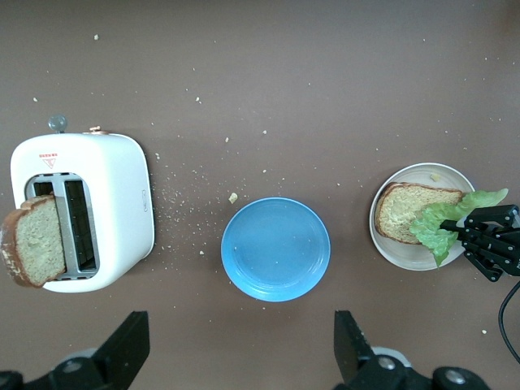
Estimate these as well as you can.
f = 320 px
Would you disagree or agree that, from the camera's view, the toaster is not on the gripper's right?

agree

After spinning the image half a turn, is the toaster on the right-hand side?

yes

